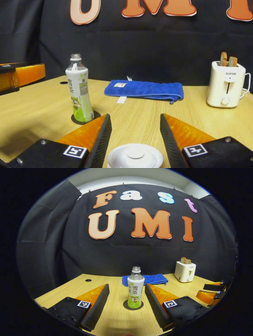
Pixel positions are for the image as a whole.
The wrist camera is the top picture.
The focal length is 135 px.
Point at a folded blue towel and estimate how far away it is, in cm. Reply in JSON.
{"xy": [144, 90], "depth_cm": 54.6}
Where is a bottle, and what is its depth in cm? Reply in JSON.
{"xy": [79, 92], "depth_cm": 30.1}
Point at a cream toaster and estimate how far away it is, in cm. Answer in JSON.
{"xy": [226, 84], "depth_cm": 35.0}
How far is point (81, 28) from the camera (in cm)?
72.9
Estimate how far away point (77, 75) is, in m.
0.286
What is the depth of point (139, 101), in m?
0.483
